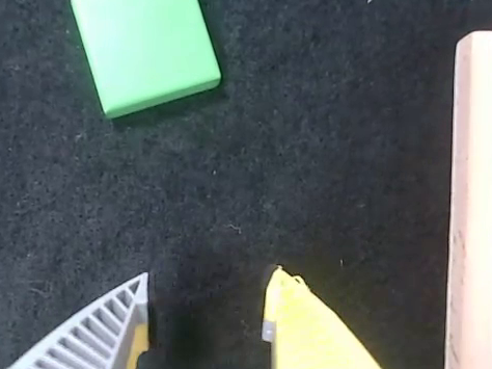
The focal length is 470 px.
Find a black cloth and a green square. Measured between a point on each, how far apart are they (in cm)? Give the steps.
Black cloth: at (9, 204), depth ≈ 15.8 cm
Green square: at (141, 25), depth ≈ 14.8 cm
Offset across the image ≈ 7.2 cm
Depth offset = 15.8 - 14.8 = 1.0 cm
Straight-line distance = √(offset across the image² + depth offset²) = √(7.2² + 1.0²) = 7.3 cm
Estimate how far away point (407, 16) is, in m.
0.157
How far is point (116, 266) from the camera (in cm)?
15.5
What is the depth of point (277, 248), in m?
0.153
